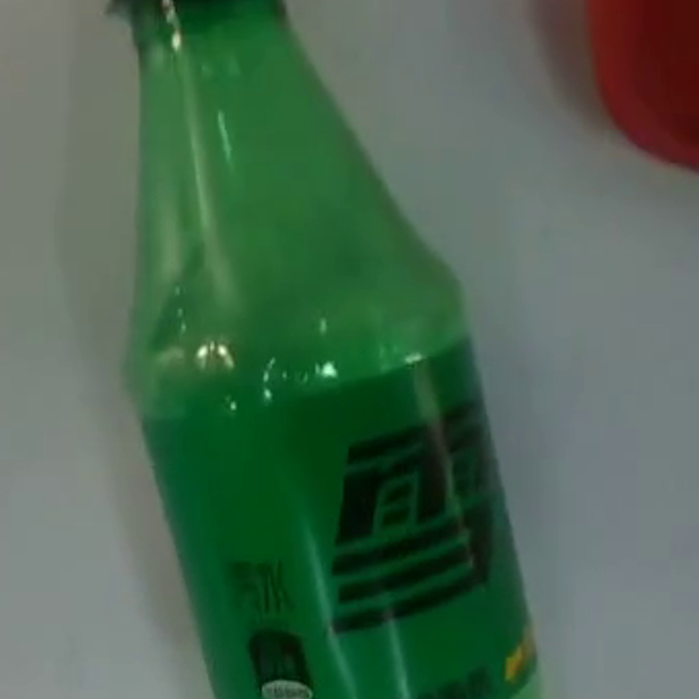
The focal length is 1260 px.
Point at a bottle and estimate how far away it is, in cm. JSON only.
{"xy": [302, 376], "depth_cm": 19.9}
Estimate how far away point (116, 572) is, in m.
0.26
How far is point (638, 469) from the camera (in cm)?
27.8
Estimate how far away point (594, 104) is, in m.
0.27
